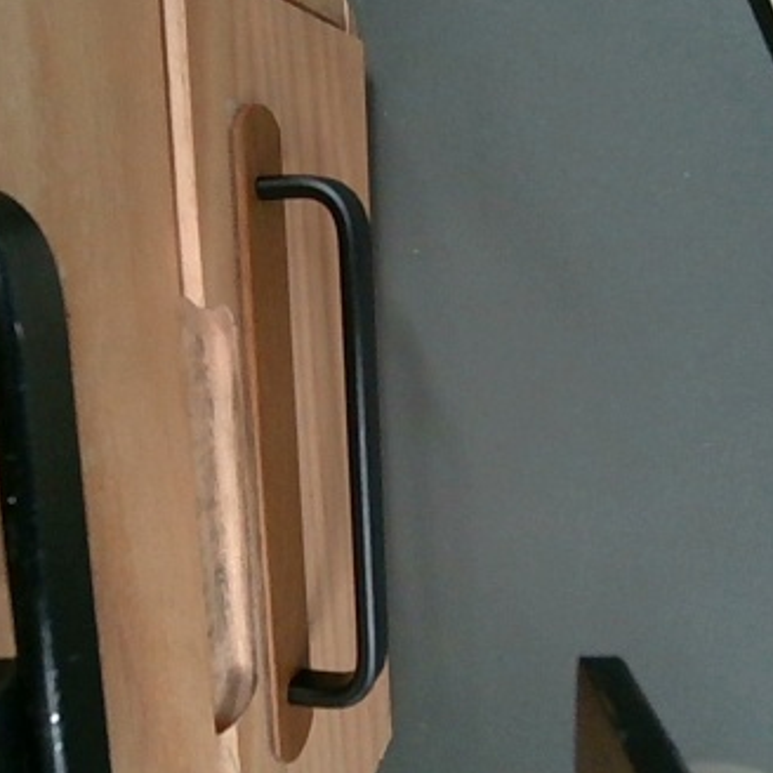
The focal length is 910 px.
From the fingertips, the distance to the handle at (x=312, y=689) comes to 15 cm.
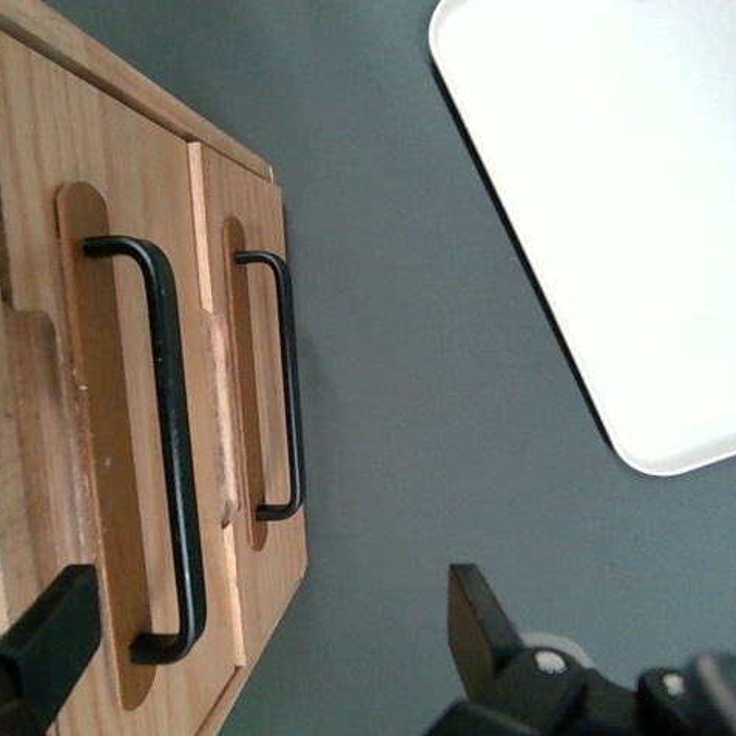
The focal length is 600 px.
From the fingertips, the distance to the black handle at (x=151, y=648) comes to 11 cm.
